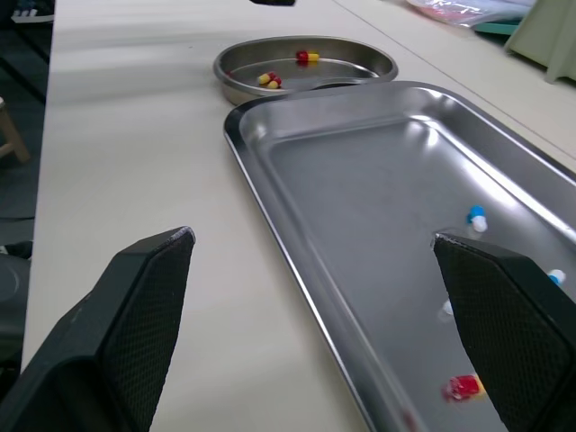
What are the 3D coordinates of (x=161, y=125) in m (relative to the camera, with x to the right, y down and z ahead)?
(-0.100, -0.073, 0.276)

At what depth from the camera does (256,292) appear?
0.178 meters

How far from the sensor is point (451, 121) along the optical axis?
0.295m

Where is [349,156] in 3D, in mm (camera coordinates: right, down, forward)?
(46, -47, 265)

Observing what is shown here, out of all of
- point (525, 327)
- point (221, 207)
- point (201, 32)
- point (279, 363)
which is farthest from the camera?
point (201, 32)

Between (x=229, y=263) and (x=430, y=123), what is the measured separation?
219 mm

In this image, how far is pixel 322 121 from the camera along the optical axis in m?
0.283

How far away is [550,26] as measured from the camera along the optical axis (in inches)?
15.48

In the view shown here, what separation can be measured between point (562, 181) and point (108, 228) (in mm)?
288

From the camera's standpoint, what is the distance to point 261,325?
0.166 metres

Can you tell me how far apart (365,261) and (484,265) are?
120 millimetres

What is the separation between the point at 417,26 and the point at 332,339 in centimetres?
53.0

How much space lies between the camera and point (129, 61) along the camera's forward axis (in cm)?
35.2

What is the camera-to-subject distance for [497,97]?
0.360 meters

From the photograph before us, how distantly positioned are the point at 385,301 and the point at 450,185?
117 millimetres

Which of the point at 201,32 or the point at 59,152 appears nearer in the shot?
the point at 59,152

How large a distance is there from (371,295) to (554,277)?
105 millimetres

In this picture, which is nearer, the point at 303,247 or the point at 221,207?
the point at 303,247

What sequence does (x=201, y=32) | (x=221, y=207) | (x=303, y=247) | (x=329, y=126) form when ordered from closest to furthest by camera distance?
(x=303, y=247) → (x=221, y=207) → (x=329, y=126) → (x=201, y=32)

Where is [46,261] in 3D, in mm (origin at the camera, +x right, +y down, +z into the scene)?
(-127, 23, 182)

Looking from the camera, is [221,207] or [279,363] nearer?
[279,363]

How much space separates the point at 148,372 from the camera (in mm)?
69

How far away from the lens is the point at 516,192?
24.8 centimetres
